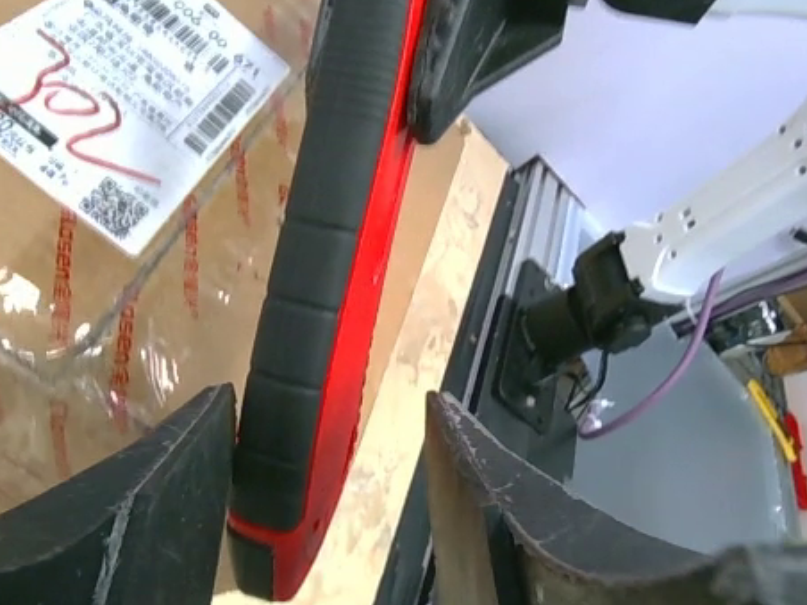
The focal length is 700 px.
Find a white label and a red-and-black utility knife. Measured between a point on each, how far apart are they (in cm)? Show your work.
White label: at (115, 91), depth ≈ 23.0 cm
Red-and-black utility knife: at (302, 404), depth ≈ 13.4 cm
Offset across the image ≈ 11.3 cm
Depth offset = 23.0 − 13.4 = 9.6 cm
Total distance = √(offset across the image² + depth offset²) = √(11.3² + 9.6²) = 14.8 cm
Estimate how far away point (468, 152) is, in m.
0.79
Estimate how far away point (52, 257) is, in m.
0.19
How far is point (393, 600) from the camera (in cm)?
45.3
